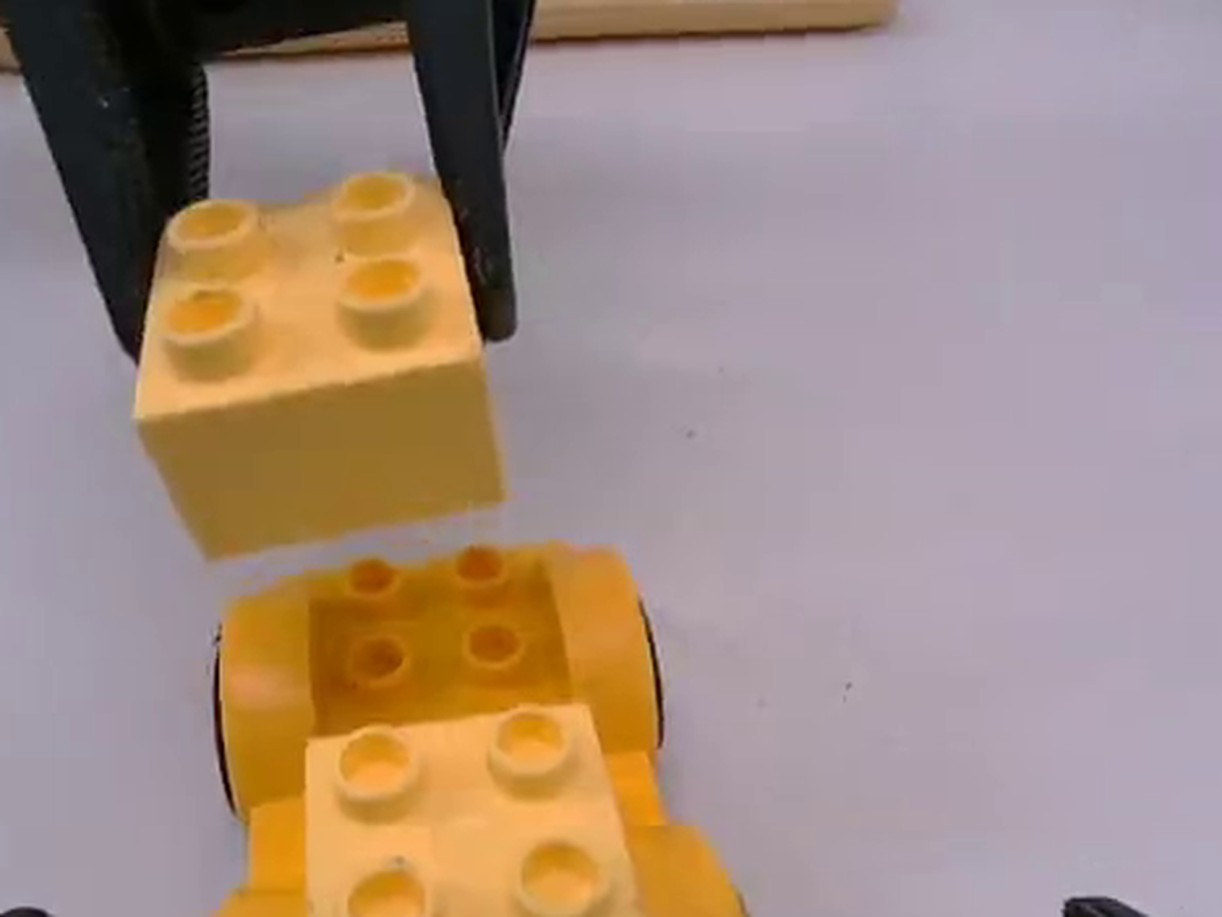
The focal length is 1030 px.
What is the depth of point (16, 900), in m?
0.140
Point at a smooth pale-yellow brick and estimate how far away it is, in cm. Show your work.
Pixel: (348, 445)
Opposite edges: (138, 394), (476, 330)
Size in pixels = √((476 − 138)² + (394 − 330)²) = 344 px
Actual size ≈ 3.1 cm
Depth = focal length × actual size ÷ size in pixels = 1030 × 3.1 ÷ 344 = 9.3 cm
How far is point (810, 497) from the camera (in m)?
0.203
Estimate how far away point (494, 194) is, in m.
0.110
